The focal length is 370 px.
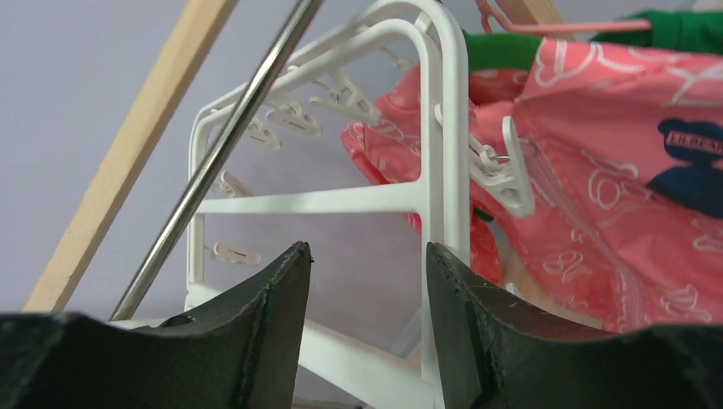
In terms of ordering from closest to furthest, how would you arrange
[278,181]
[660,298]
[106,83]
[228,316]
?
[228,316], [660,298], [106,83], [278,181]

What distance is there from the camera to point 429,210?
0.143m

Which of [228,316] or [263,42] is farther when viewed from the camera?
[263,42]

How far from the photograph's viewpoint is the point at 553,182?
0.258m

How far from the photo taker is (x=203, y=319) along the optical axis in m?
0.073

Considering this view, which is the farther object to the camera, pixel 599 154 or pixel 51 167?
pixel 51 167

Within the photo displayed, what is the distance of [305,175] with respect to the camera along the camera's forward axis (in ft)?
1.788

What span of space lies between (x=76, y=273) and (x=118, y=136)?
68 mm

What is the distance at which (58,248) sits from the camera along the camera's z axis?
6.39 inches

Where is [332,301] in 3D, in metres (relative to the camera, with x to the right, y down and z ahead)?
(-0.062, 0.174, 0.665)

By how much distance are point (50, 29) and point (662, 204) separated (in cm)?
53.8

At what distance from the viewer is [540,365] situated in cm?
5.3

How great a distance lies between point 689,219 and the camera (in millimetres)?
242

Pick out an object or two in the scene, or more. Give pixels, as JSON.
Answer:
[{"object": "hanger", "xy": [445, 128]}]

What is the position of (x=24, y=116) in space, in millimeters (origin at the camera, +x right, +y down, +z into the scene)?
(-348, -90, 370)

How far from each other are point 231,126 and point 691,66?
8.00 inches

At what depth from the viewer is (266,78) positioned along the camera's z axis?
16.6cm

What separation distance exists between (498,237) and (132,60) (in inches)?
23.25
